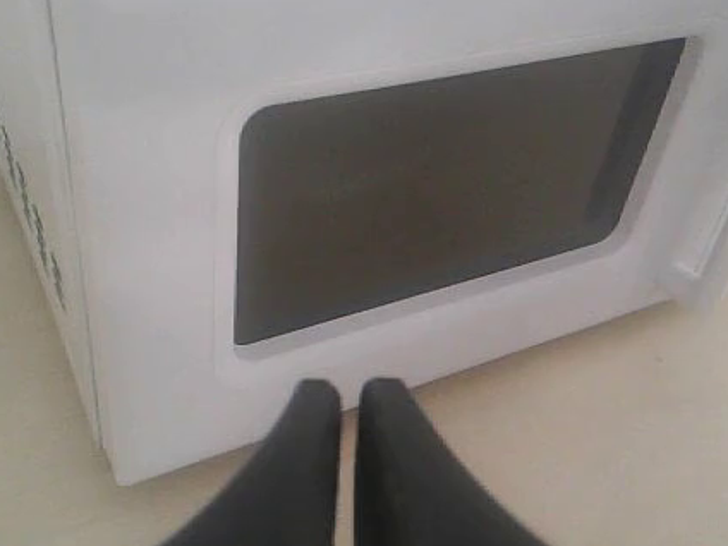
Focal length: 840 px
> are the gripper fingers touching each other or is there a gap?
small gap between them
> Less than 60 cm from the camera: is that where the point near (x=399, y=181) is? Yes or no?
Yes
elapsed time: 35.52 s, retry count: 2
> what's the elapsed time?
35.52 s
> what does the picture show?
A white, microwave-like appliance with a dark rectangular front panel sits on a beige surface, with two dark gripper fingers in the foreground.
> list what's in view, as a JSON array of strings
["white box-shaped appliance with dark window", "two dark gripper fingers", "beige surface"]
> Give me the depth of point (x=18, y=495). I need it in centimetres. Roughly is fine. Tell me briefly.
Close to 40 cm.
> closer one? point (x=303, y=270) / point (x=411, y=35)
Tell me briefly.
Looks like point (x=411, y=35).
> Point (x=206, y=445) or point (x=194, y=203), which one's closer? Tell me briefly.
Point (x=194, y=203).
